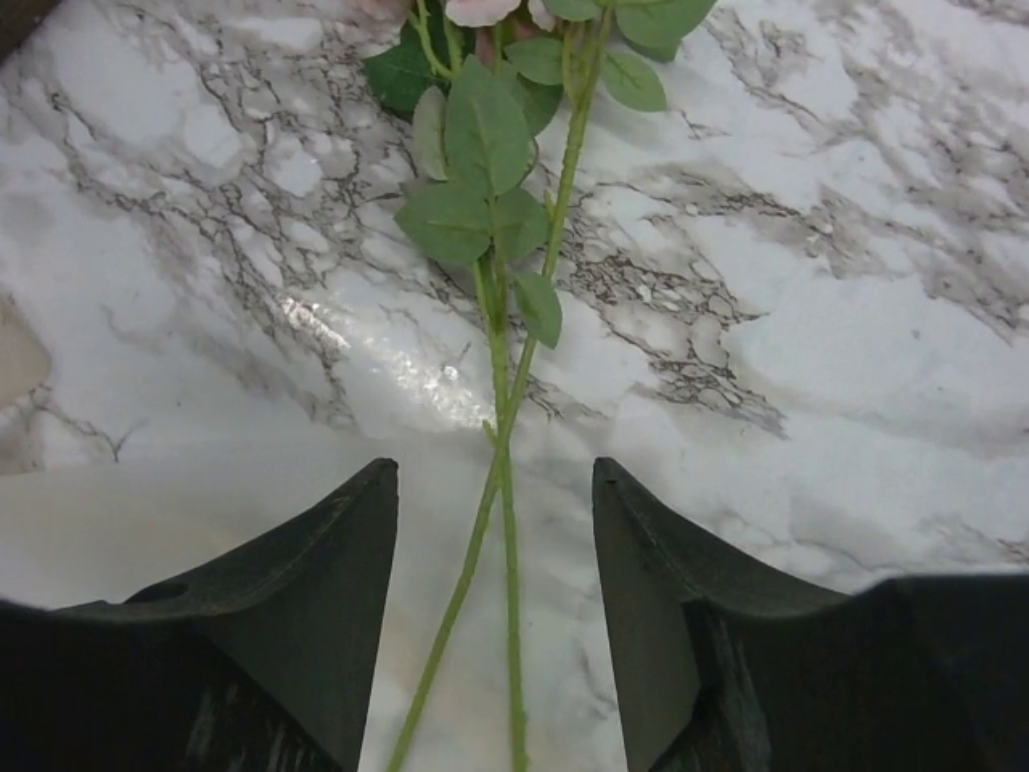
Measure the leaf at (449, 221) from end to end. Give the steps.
True size ~ 3.6 cm
Endpoints: (418, 191), (481, 253)
Size in the image = sqrt((481 - 418)**2 + (253 - 191)**2) = 88 px
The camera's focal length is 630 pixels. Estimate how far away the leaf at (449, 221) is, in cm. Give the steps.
Distance from the camera = focal length * true size / size in the image = 630 * 3.6 / 88 = 25.8 cm
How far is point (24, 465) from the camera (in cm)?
27.4
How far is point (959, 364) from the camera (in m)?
0.295
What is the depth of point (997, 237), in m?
0.304
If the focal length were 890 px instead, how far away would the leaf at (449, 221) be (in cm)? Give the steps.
Distance from the camera = focal length * true size / size in the image = 890 * 3.6 / 88 = 36.4 cm
